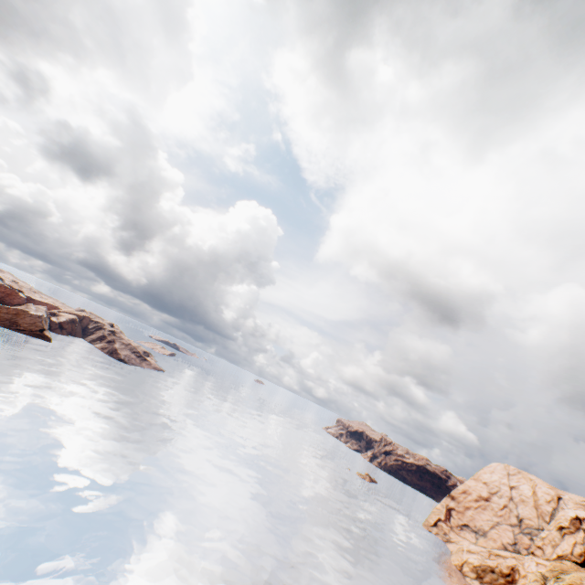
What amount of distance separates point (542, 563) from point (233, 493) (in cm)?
6874

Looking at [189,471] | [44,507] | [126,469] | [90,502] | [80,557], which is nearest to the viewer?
[80,557]

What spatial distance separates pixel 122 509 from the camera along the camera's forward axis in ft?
124

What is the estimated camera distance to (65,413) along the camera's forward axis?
184 feet

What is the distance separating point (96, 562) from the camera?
1141 inches

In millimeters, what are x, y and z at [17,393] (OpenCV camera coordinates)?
(-52001, 19122, 55375)

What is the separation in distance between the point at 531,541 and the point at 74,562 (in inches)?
4218

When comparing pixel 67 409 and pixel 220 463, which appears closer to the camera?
pixel 67 409

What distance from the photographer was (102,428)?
57344mm

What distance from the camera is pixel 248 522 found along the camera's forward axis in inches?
1898

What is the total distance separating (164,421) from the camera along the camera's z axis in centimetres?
7612

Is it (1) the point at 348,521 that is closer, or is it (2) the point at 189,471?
(2) the point at 189,471

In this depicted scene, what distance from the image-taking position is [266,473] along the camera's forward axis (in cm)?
7306

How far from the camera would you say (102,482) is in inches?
1630

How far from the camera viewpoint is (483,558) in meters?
68.6

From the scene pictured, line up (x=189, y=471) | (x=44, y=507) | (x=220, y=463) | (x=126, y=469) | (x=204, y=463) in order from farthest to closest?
1. (x=220, y=463)
2. (x=204, y=463)
3. (x=189, y=471)
4. (x=126, y=469)
5. (x=44, y=507)

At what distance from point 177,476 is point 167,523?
540 inches

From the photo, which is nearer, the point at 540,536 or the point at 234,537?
the point at 234,537

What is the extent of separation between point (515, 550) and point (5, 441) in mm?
117942

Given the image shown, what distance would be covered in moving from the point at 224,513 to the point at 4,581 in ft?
97.3

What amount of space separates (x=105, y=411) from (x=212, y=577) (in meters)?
46.1

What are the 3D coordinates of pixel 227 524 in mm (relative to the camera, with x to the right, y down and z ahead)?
(-10069, 35698, 45062)

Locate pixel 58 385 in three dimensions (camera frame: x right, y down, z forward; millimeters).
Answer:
(-54493, 21648, 68250)
